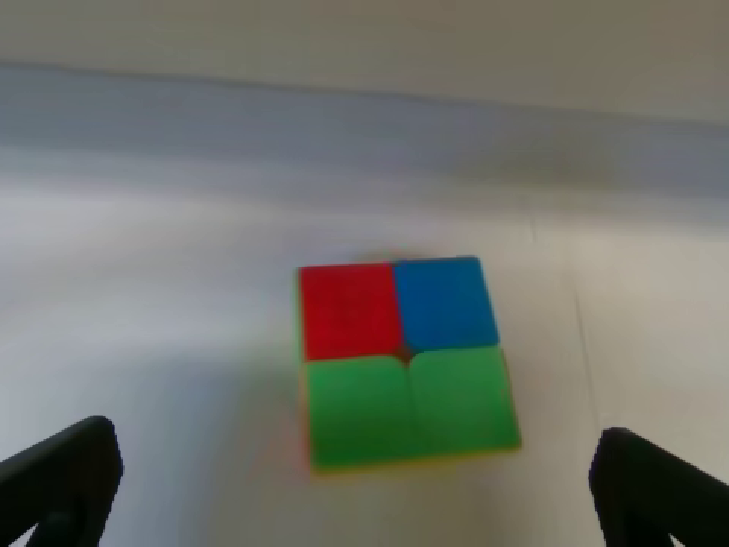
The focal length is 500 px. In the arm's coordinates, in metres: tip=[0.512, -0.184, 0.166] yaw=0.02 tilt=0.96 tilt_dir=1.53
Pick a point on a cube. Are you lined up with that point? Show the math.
Cube: pixel (404, 362)
Where the gripper would land if it went straight down: (348, 445)
Gap right in the image ≈ 0.013 m
Gap up in the image ≈ 0.021 m
Image right, in the arm's axes = (cos(yaw), sin(yaw)) = (cos(0.02), sin(0.02)) = (1.000, 0.020)
Image up, in the arm's axes = (-sin(yaw), cos(yaw)) = (-0.020, 1.000)
Move = gap right · image right + gap up · image up = 0.013 · (1.000, 0.020) + 0.021 · (-0.020, 1.000) = (0.013, 0.021) m
New position = tip + move = (0.512, -0.184) + (0.013, 0.021) = (0.525, -0.163) m
Length of the move = √(0.013² + 0.021²) = 0.025 m
Lined up (within 0.02 m)? 0.025 ≥ 0.02, so no
